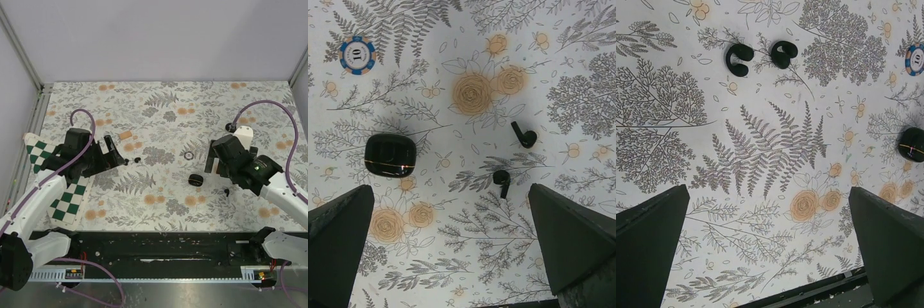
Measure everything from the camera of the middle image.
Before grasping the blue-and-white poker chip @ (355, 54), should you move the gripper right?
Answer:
no
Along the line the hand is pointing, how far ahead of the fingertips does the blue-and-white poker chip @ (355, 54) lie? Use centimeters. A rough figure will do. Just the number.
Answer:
19
